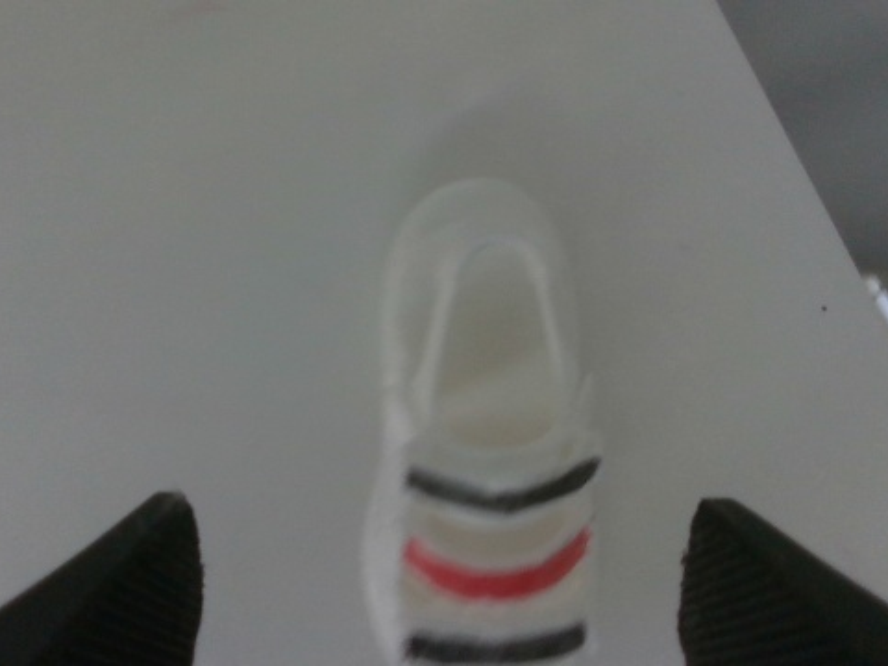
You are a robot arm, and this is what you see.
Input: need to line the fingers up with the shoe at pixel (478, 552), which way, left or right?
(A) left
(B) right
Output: B
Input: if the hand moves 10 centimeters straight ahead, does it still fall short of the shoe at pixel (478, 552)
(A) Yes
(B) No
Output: B
